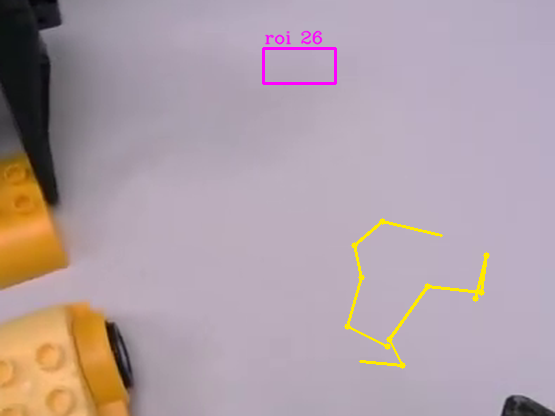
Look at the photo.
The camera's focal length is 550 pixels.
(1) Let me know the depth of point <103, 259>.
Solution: ~24.1 centimeters.
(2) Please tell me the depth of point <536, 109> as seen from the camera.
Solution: ~30.6 centimeters.
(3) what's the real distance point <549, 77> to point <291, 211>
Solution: ~16.9 centimeters.
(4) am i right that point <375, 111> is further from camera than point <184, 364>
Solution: Yep.
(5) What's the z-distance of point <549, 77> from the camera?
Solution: ~31.8 centimeters.
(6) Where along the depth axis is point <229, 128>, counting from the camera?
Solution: ~28.1 centimeters.
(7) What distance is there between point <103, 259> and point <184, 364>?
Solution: ~6.1 centimeters.
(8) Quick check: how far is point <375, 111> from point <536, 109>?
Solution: ~8.6 centimeters.
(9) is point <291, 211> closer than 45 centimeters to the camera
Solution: Yep.
